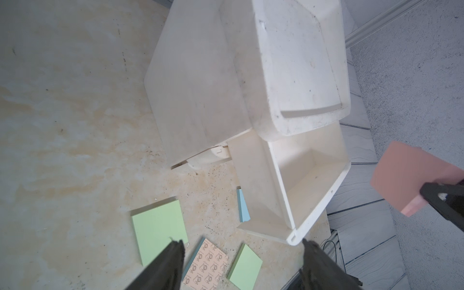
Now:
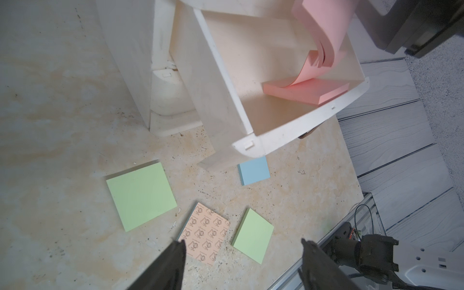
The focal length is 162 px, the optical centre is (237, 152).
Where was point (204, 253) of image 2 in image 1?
[206, 286]
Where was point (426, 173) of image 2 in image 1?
[378, 220]
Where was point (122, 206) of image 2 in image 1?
[141, 241]
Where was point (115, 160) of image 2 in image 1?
[139, 196]
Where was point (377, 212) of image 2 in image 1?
[340, 248]
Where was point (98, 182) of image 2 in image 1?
[123, 216]
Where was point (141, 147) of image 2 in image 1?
[163, 184]
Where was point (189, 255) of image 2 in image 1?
[193, 288]
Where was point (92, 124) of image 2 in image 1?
[124, 160]
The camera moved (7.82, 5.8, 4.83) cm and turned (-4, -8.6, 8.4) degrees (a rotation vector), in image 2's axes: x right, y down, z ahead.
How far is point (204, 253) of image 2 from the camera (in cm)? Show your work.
In image 1: (206, 286)
Lens distortion: small, but non-square pixels can throw off triangulation
Depth by eye ~ 28.3 cm
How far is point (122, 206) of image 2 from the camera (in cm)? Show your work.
In image 1: (141, 241)
Lens distortion: small, but non-square pixels can throw off triangulation
Depth by eye ~ 24.2 cm
